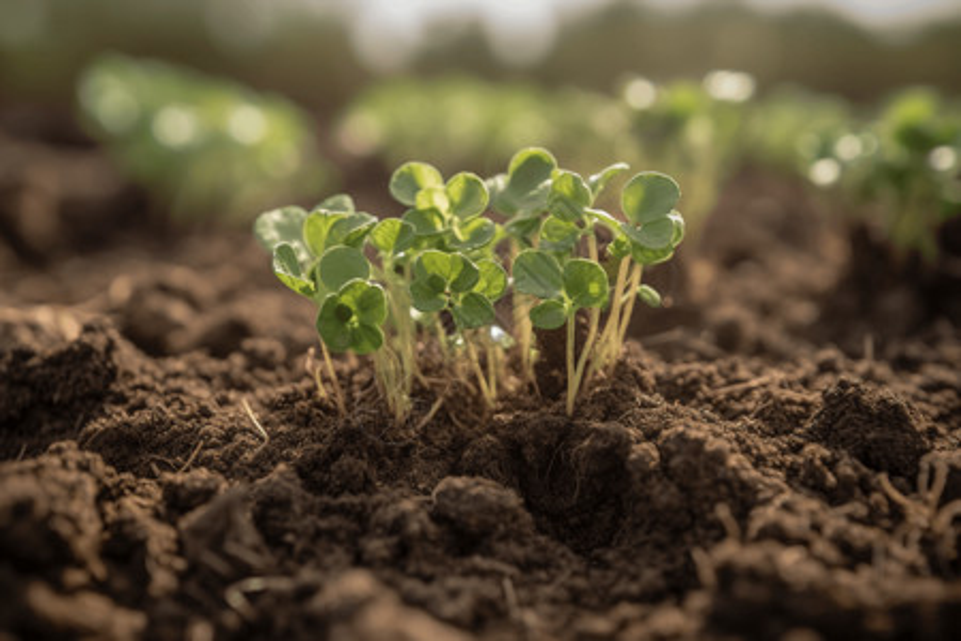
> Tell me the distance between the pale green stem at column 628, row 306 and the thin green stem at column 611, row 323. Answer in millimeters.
5
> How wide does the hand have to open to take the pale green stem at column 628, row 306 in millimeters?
2
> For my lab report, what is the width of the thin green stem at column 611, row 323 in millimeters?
2
